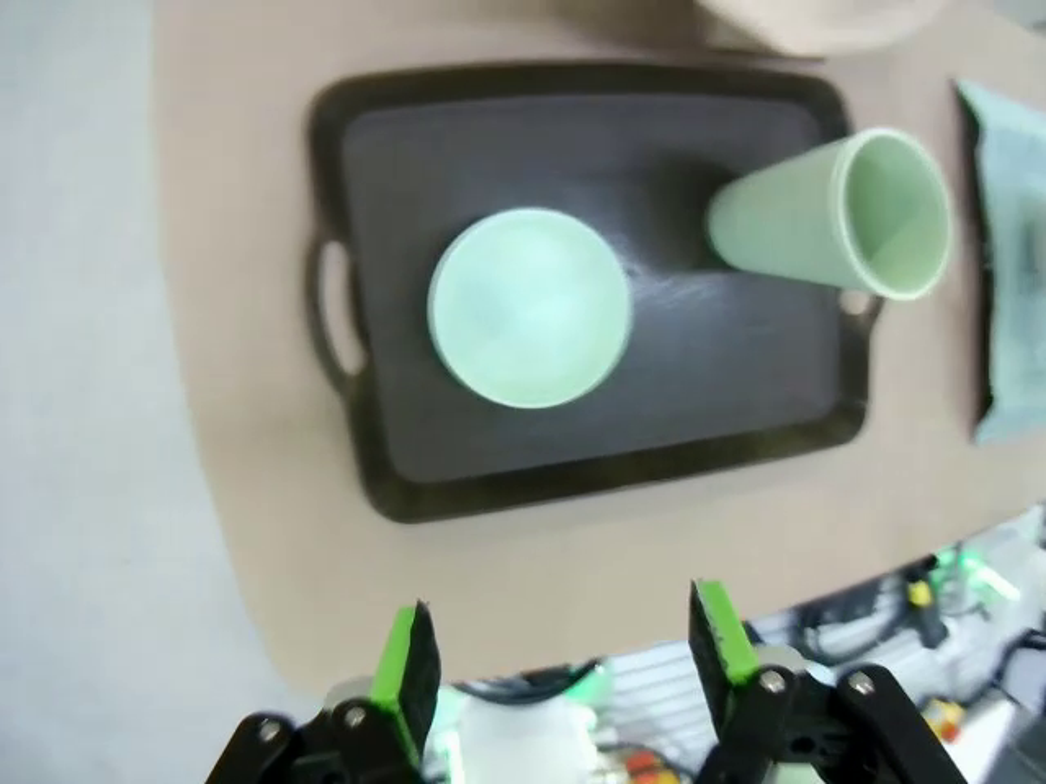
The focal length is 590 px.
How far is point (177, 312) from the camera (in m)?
0.333
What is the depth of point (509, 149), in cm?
36.7
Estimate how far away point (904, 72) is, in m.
0.446
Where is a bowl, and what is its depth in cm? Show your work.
Position in the image: (530, 306)
Opposite edges: (427, 308), (633, 308)
Size in the image = 633 - 427 = 206 px
Actual size ~ 13.2 cm
Depth = focal length * actual size / size in the image = 590 * 13.2 / 206 = 37.8 cm
